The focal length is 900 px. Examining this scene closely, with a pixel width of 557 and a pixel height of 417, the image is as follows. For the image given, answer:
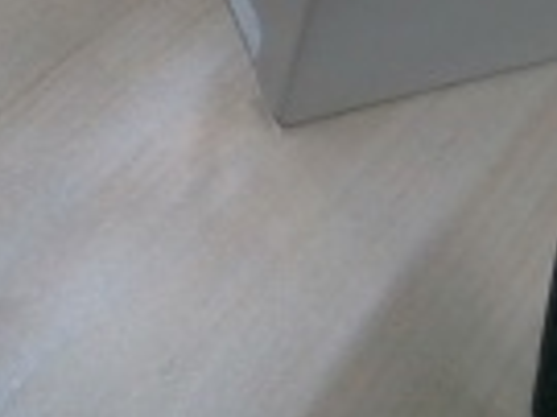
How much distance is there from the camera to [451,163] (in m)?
0.133

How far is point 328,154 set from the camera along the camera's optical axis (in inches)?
5.14

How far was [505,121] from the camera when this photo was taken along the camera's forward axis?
138 mm

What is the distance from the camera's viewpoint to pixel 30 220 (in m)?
0.118

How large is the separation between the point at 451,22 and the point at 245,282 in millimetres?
44

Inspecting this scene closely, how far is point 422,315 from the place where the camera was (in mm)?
121

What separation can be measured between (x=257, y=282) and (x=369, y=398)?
0.066ft

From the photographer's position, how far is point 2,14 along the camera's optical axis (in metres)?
0.133

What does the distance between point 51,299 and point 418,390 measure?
0.048m

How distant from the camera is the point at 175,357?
0.112m

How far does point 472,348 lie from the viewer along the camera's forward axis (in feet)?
0.394

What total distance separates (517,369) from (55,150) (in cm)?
6.7

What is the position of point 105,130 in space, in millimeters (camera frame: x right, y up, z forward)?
(-25, 11, 126)

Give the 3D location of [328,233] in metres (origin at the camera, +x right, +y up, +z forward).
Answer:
(0.006, -0.003, 0.125)

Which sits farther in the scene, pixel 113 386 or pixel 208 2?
pixel 208 2

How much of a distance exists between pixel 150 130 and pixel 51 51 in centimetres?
2.0

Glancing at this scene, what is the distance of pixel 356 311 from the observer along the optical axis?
12.0cm

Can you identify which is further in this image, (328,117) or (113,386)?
(328,117)

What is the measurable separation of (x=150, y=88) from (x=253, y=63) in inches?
0.63

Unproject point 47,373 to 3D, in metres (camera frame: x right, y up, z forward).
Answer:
(-0.029, -0.021, 0.108)
